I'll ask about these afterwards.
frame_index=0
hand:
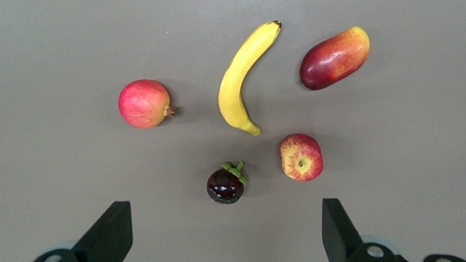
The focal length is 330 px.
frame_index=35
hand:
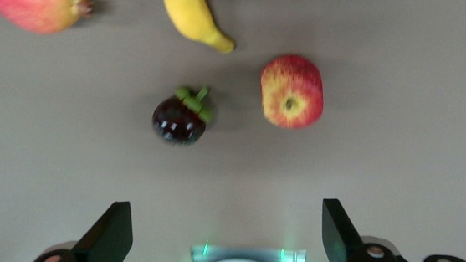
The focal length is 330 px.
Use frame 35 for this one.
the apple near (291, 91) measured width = 6 cm
